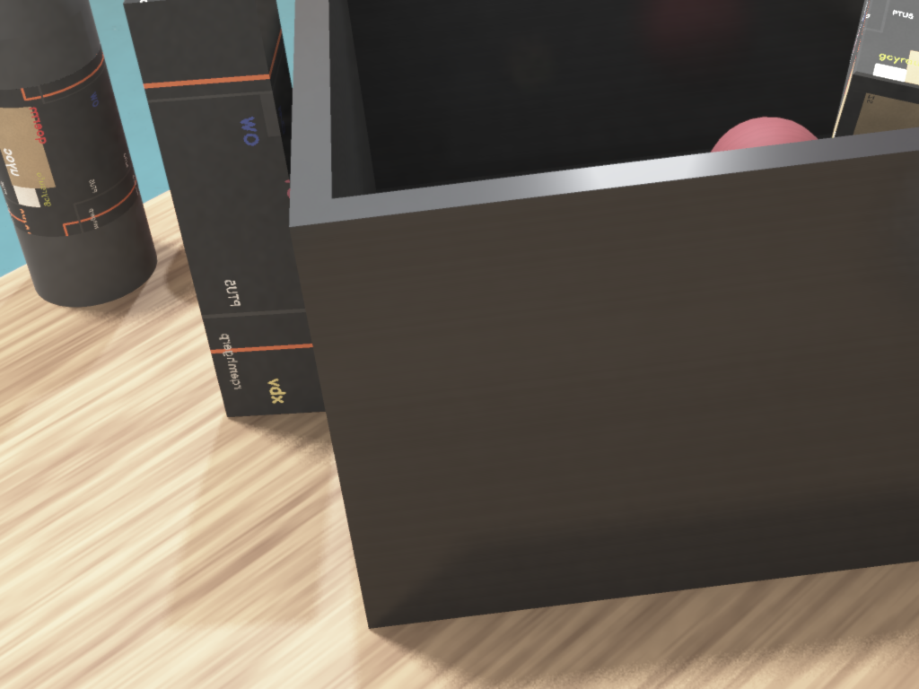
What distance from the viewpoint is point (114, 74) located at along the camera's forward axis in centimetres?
299.5

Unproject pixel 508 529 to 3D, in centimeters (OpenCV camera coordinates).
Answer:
(1.6, 6.2, 50.2)

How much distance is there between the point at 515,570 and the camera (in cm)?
51.4

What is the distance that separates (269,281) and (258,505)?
0.088m

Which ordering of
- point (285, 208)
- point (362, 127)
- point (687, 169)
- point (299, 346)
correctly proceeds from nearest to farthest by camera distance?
point (687, 169), point (285, 208), point (299, 346), point (362, 127)

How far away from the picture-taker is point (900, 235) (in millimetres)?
441

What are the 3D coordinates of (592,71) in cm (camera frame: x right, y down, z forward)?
(6.4, -13.2, 72.1)

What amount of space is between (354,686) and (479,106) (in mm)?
324

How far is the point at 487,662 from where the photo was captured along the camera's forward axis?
51.0cm

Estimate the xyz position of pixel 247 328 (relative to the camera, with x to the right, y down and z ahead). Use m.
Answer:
(-0.085, -0.006, 0.597)

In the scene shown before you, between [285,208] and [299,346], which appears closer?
[285,208]

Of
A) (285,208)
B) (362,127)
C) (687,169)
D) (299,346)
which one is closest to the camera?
(687,169)

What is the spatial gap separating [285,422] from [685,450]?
0.198 meters

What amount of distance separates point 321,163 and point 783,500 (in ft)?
0.632

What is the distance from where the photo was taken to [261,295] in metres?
0.587

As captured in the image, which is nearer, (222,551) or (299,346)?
(222,551)

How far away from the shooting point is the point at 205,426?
62.4 cm

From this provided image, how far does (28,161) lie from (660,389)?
0.326 meters

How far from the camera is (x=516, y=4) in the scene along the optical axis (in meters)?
0.697

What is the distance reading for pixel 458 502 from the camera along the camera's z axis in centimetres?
49.3

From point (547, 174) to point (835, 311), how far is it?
0.330ft

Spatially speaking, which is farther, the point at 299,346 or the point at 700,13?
the point at 700,13

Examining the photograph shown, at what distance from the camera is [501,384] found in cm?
46.4
